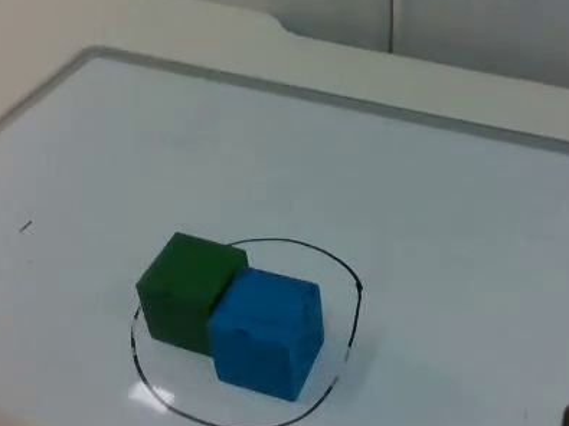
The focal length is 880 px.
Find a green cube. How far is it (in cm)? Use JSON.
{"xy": [190, 284], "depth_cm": 50.8}
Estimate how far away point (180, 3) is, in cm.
89.0
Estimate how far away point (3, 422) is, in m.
0.51
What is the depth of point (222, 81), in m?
0.77
